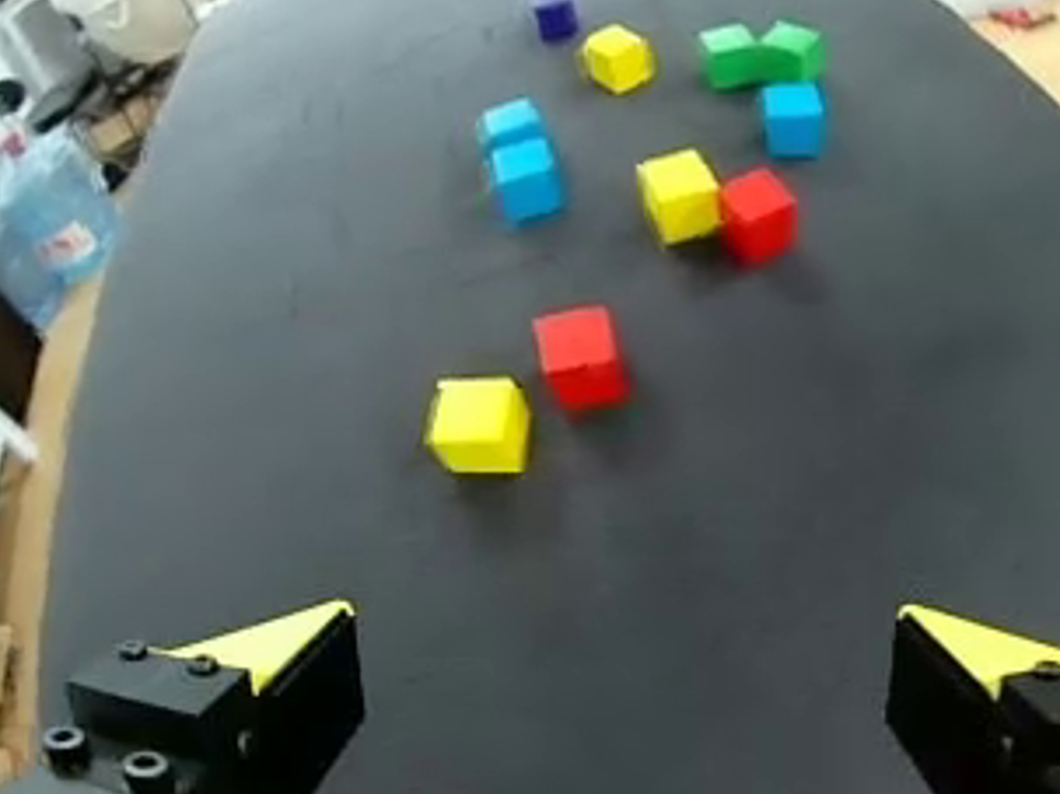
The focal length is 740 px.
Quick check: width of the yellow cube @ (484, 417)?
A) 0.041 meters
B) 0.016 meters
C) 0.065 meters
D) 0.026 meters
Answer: A)
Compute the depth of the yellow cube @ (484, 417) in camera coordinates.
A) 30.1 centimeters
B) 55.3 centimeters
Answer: A)
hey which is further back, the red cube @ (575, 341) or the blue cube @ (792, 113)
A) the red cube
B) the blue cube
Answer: B)
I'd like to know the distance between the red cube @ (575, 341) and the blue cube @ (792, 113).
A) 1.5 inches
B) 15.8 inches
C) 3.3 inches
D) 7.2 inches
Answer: D)
